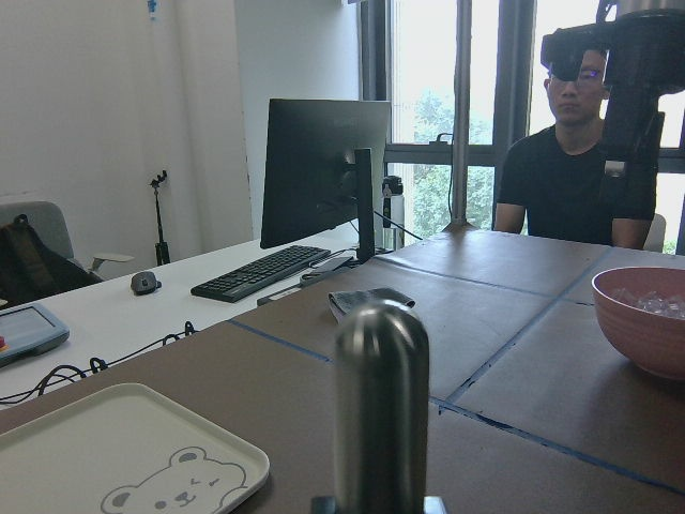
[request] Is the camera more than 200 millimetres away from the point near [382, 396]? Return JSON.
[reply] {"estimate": false}
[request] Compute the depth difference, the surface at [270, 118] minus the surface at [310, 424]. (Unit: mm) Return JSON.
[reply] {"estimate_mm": 462}
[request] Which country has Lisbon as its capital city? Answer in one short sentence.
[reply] Lisbon is the capital of Portugal.
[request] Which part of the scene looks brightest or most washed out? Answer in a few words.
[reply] The windows in the background
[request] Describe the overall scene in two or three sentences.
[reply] This is an indoor workspace with a brown-topped table holding a cream tray with a bear drawing, a folded cloth and a pink bowl. Beside it is a white desk with a monitor, keyboard and mouse. A person in a dark T-shirt sits at the far side in front of large windows, with part of a dark robotic device hanging at the upper right.
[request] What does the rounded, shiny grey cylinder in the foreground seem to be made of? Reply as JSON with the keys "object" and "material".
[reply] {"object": "rounded grey cylinder", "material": "metal"}
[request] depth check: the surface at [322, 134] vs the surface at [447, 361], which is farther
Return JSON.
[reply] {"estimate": "surface at [322, 134]"}
